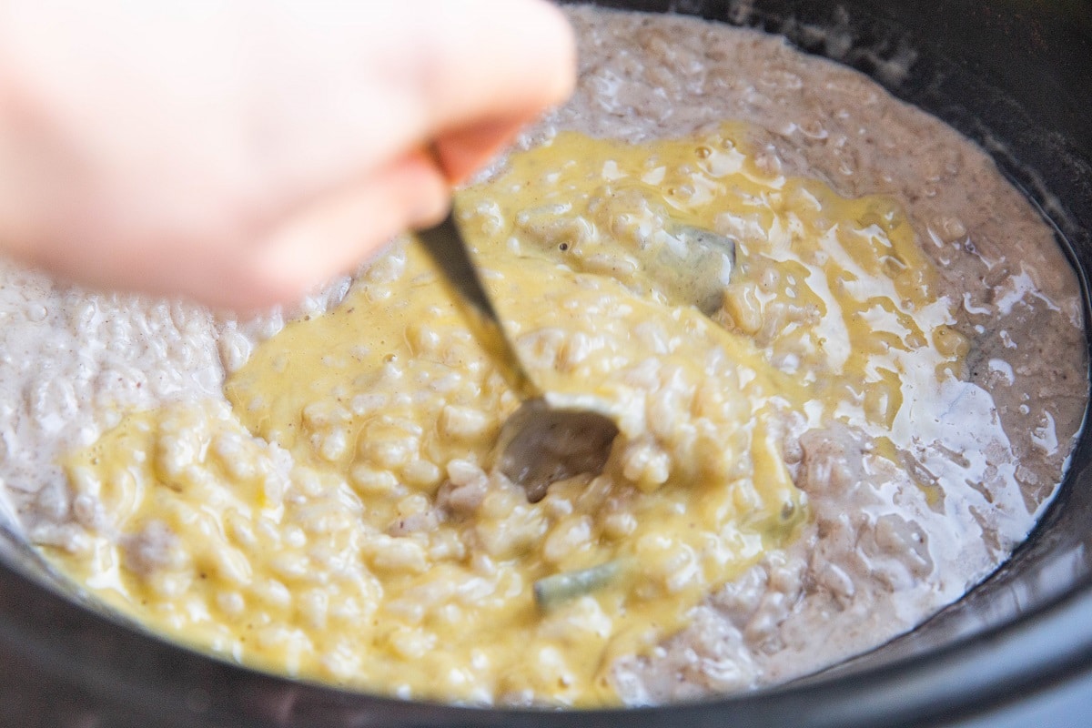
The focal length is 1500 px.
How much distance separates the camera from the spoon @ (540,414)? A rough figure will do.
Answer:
51 cm
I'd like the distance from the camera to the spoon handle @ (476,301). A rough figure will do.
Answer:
46 cm
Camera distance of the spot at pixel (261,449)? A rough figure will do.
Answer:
52 cm
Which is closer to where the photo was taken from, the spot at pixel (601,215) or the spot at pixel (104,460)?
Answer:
the spot at pixel (104,460)
